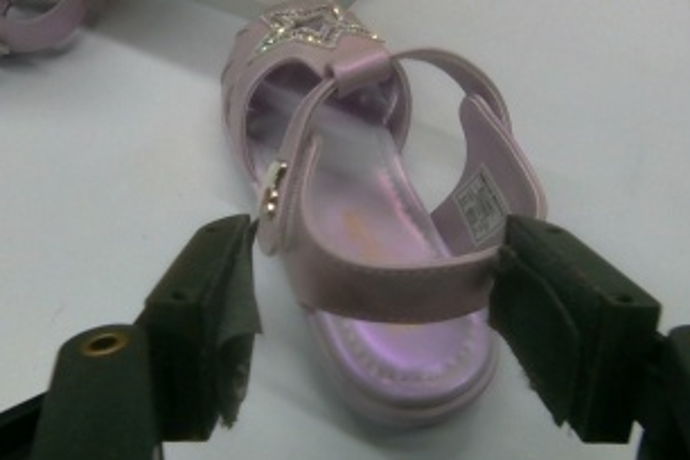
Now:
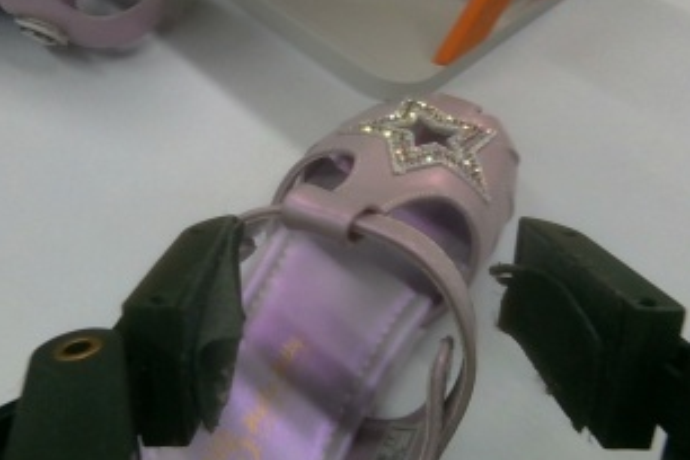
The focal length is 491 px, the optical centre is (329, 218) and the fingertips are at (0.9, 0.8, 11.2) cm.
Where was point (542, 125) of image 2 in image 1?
[445, 16]
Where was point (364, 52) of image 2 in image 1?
out of view
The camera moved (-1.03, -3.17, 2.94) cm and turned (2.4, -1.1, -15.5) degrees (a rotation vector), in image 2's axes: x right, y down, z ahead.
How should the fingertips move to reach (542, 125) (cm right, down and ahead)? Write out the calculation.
In image 1: (445, 16)
Lens distortion: small
With the camera's turn undone = (445, 16) rotated by (-2.4, 1.1, 15.5) degrees = (500, 77)
Parallax in y = 77 - 125 = -48 px
Pixels from centre = 77 - 218 = -141 px
Depth = (focal length · move down - pixels from centre · move ahead) / parallax = (491 · (-3.17) - (-141) · 2.94) / (-48) = (-1556.47 - (-414.54)) / (-48) = -1141.93 / (-48) = 23.8 cm
Right of the camera = (x - centre x) · depth / focal length = (542 - 329) · 23.8 / 491 = 10.3 cm
Down from the camera = (y - centre y) · depth / focal length = (125 - 218) · 23.8 / 491 = -4.5 cm
Offset = (right, down, depth) - fingertips = (10.3, -4.5, 23.8) - (0.9, 0.8, 11.2) = (9.4, -5.3, 12.6) cm
Between the fingers? no
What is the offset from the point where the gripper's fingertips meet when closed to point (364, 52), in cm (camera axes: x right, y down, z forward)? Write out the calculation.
In image 1: out of view, so can't triangulate
Estimated depth ≈ 23.3 cm
Right of the camera = (x - centre x) · depth / focal length = (364 - 329) · 23.3 / 491 = 1.7 cm
Down from the camera = (y - centre y) · depth / focal length = (52 - 218) · 23.3 / 491 = -7.9 cm
Offset = (right, down, depth) - fingertips = (1.7, -7.9, 23.3) - (0.9, 0.8, 11.2) = (0.8, -8.7, 12.1) cm
Between the fingers? no
